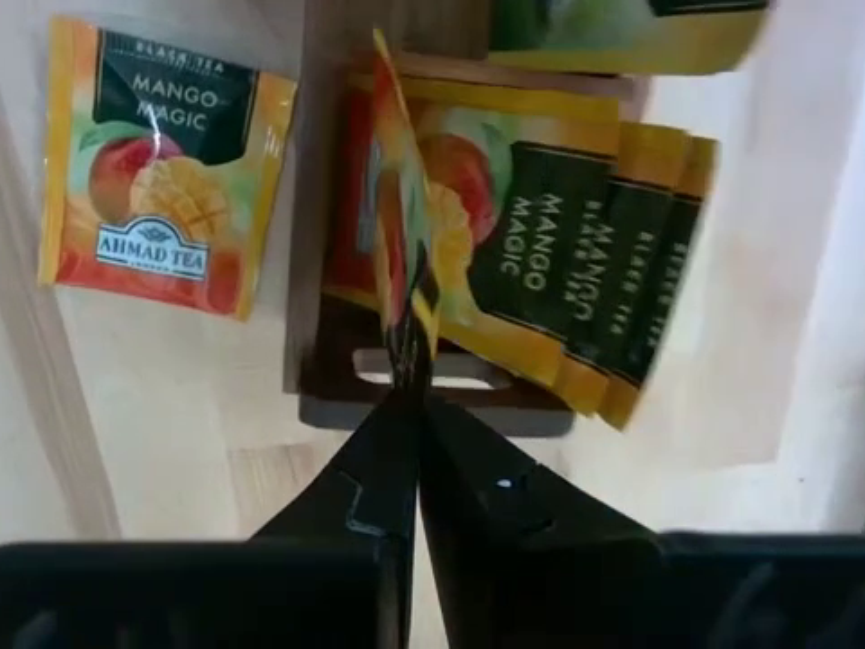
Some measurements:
Check whether the orange tea sachet at column 166, row 116 measures more than 42 mm from side to side. Yes or no?
Yes
Distance of the orange tea sachet at column 166, row 116 from the lens? Report lengths in millimetres.
165
